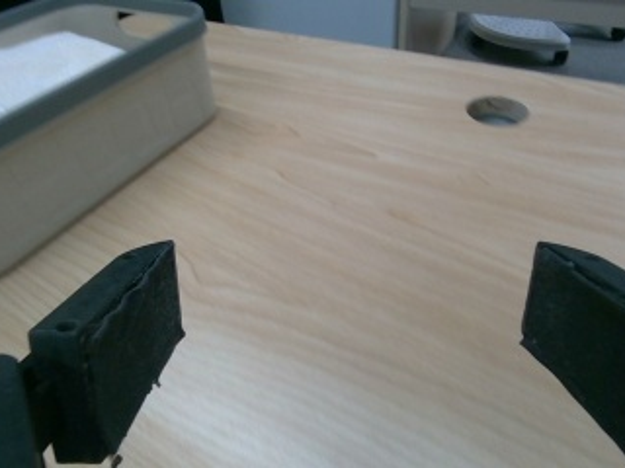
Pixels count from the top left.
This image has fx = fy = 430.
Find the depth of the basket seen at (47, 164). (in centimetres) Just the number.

26.1

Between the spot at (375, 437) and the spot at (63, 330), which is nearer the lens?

spot at (63, 330)

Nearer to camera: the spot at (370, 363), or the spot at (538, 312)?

spot at (538, 312)

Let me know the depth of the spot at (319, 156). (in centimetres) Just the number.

32.8

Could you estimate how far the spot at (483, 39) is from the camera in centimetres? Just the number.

178.5

